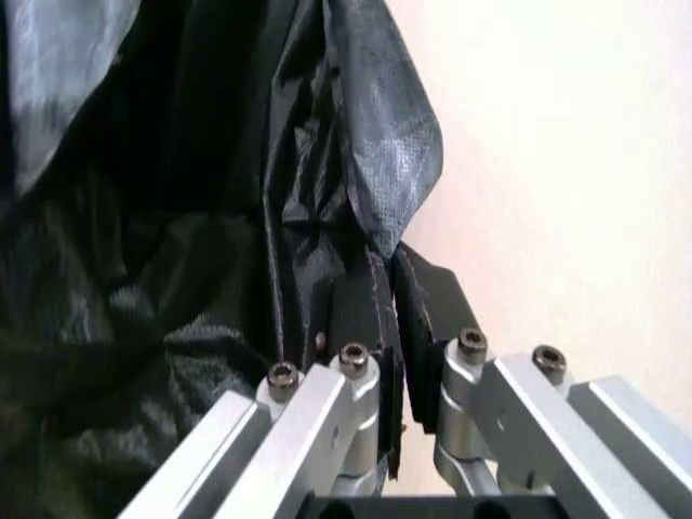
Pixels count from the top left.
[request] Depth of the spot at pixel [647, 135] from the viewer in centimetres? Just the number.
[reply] 27.8
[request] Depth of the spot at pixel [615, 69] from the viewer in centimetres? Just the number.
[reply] 27.6
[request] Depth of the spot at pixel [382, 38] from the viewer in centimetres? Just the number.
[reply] 13.5
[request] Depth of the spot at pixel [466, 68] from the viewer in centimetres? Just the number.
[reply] 27.9
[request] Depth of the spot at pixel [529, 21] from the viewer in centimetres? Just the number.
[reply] 27.5
